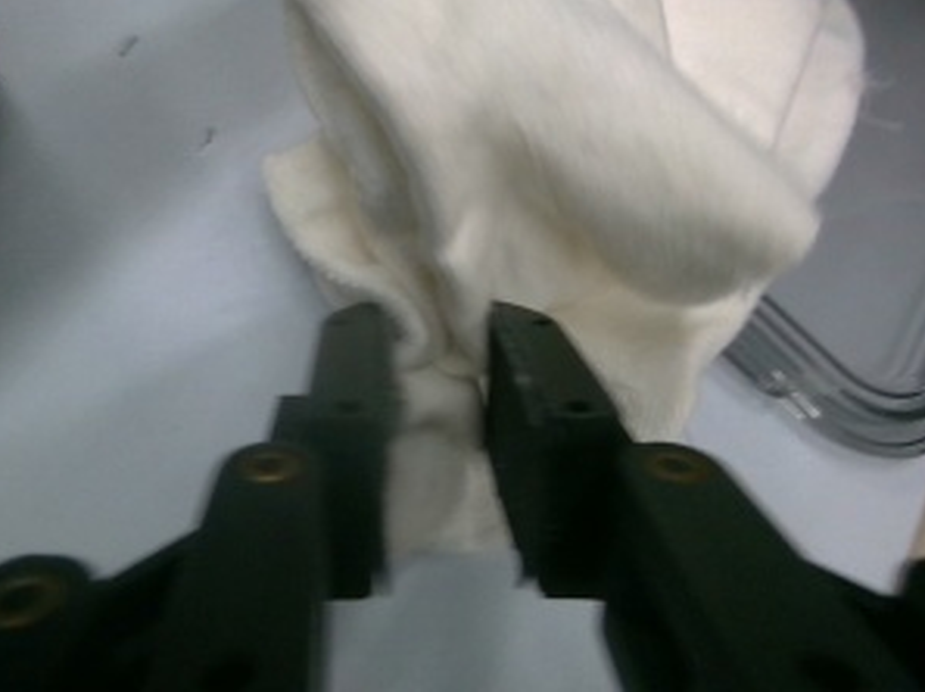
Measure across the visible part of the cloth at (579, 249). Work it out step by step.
True span ~ 6.8 cm
Opposite edges: (300, 249), (808, 249)
Span in the image = 808 - 300 = 508 px
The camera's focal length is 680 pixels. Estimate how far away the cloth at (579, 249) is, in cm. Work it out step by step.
Depth = focal length * true span / span in the image = 680 * 6.8 / 508 = 9.1 cm
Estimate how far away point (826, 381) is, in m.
0.13
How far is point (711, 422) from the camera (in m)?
0.13
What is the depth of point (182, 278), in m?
0.11
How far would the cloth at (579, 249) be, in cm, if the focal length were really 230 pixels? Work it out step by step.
Depth = focal length * true span / span in the image = 230 * 6.8 / 508 = 3.1 cm
